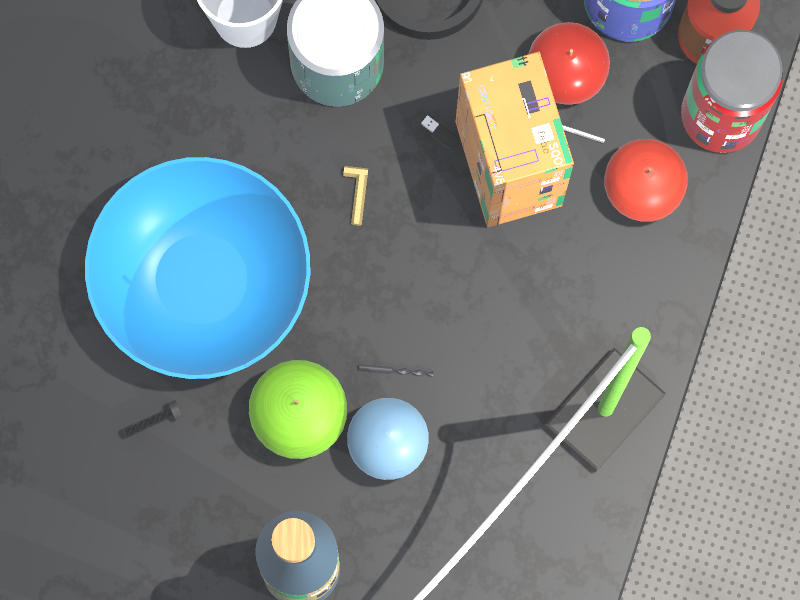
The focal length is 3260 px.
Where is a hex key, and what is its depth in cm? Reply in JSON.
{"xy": [359, 191], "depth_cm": 255.7}
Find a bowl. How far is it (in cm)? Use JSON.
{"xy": [197, 268], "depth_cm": 254.9}
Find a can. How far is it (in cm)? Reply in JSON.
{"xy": [336, 49], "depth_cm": 247.1}
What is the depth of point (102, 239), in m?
2.514
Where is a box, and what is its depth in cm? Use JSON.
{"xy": [513, 139], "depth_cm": 240.6}
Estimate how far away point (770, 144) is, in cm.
354.5
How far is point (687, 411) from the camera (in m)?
3.495
